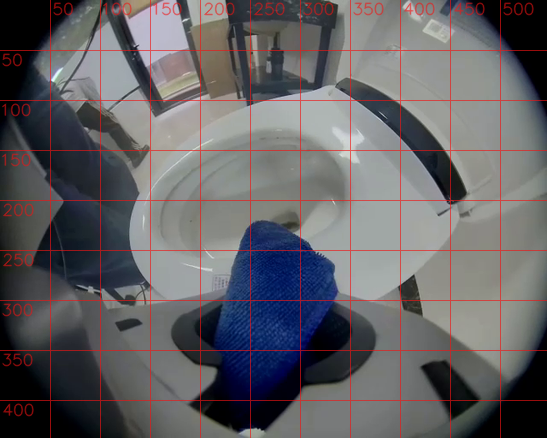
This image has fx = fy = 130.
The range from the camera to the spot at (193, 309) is 52 millimetres.
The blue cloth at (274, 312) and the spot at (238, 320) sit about 17 millimetres from each other.
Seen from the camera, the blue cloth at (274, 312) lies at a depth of 49 millimetres.
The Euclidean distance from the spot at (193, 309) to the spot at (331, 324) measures 74 millimetres.
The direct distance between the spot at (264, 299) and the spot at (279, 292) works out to 8 millimetres.
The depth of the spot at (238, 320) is 48 millimetres.
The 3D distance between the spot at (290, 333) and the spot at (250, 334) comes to 17 millimetres.
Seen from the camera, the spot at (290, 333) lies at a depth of 45 millimetres.
